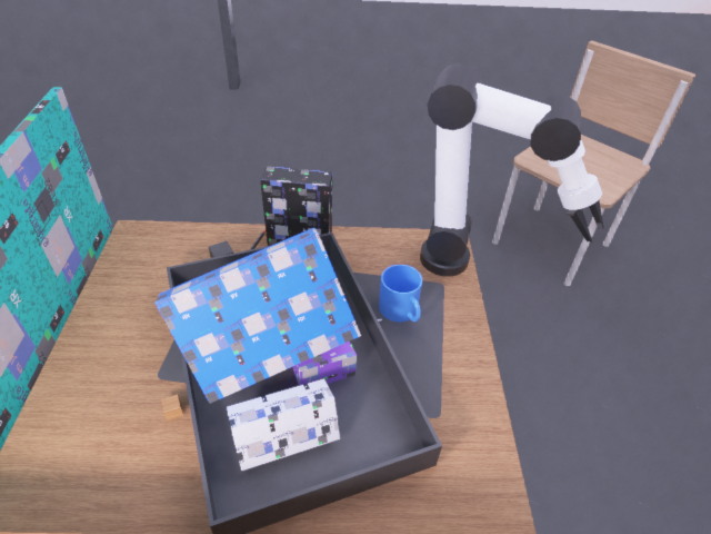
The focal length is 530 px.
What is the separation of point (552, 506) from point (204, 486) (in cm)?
123.8

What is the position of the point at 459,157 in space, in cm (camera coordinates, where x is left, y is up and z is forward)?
(-22.0, 23.2, 113.1)

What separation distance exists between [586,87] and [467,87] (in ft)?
5.027

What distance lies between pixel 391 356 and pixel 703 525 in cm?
130.3

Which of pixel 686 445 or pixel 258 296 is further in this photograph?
pixel 686 445

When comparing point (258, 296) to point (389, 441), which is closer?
point (258, 296)

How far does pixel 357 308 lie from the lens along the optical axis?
1.239 meters

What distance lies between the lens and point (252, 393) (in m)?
1.073

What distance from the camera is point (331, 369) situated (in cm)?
106.6

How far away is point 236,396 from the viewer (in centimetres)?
106.6

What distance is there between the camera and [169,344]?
1.156 meters

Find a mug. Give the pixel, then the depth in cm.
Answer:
(400, 302), 117.7 cm

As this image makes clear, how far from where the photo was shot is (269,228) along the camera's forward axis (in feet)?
4.435

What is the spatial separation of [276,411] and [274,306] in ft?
0.597

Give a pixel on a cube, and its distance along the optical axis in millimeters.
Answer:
(172, 407), 1012 millimeters

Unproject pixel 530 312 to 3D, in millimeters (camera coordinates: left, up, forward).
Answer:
(-736, -189, 2244)

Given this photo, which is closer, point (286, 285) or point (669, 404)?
point (286, 285)

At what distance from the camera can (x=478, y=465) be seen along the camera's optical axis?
0.984 m

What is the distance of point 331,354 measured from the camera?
1062 millimetres

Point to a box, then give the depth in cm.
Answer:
[283,423], 92.9 cm
